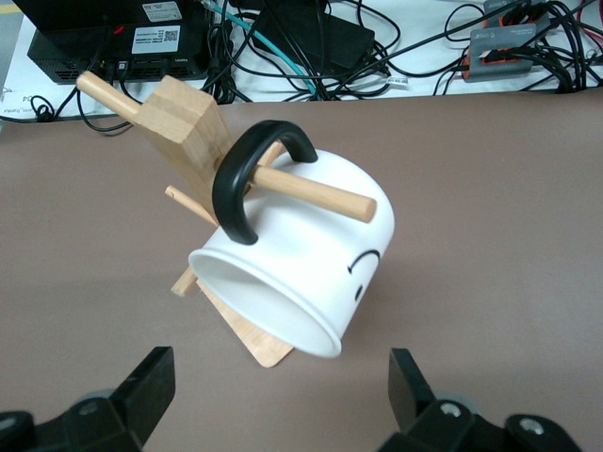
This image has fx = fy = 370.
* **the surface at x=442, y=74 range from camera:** 56.2 centimetres.
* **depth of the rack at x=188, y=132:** 14.4 centimetres.
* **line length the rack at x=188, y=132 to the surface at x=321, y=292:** 9.3 centimetres.
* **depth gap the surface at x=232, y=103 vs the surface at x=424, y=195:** 7.5 centimetres.
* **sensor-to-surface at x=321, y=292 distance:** 17.5 centimetres.
